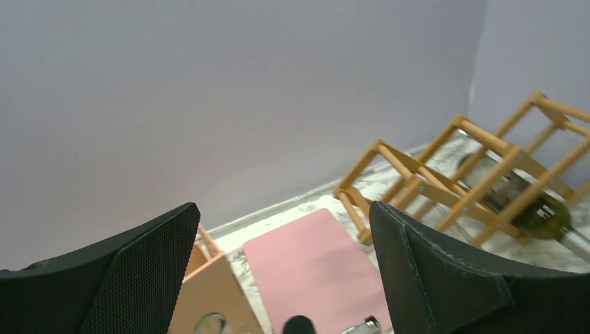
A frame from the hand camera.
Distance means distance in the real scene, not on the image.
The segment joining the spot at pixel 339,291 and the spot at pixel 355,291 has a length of 3 centimeters.
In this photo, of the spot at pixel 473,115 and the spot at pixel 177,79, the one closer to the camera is the spot at pixel 177,79.
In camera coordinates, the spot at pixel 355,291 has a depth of 54 centimeters.
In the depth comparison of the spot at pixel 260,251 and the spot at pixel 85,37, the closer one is the spot at pixel 85,37.
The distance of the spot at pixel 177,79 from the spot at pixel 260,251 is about 38 centimeters.
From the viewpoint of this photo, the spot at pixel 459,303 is 7 centimeters away.
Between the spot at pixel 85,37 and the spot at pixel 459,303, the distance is 59 centimeters.
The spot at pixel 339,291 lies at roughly 54 centimeters from the camera.
